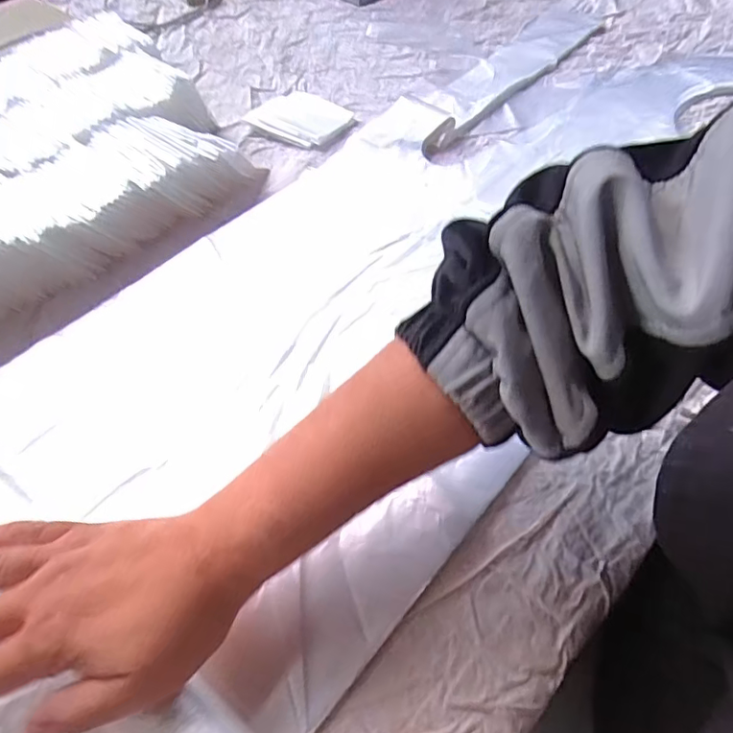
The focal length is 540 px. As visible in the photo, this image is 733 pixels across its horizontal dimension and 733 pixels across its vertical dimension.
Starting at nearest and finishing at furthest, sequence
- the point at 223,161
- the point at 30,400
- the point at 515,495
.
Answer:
the point at 515,495
the point at 30,400
the point at 223,161

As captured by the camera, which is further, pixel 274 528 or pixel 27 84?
pixel 27 84

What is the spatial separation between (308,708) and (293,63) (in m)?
0.642

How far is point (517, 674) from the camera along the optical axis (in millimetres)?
274

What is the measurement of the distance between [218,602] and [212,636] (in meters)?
0.015

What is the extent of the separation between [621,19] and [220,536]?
0.775 meters

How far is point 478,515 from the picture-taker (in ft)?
1.029

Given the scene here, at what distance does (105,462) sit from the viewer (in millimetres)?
333

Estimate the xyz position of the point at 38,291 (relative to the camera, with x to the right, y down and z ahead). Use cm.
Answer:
(-25.2, -5.8, 41.3)

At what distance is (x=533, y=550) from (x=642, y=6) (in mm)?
741

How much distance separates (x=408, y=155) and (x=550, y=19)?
34.3 centimetres

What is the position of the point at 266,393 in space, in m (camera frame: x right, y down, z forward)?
(-0.067, 0.018, 0.361)

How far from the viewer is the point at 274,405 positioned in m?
0.357

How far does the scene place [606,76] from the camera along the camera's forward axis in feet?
1.945

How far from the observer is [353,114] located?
55.8 cm

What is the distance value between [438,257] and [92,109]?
1.100 feet

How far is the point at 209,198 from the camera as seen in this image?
476 millimetres

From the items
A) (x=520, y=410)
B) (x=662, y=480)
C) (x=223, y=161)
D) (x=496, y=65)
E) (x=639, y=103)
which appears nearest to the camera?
(x=662, y=480)

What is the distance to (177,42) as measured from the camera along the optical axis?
0.664m

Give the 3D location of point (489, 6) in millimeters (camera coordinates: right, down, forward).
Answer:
(162, -474, 708)

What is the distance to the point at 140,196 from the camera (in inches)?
16.68

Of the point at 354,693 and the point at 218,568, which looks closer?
the point at 218,568

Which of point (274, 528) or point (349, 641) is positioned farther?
point (349, 641)
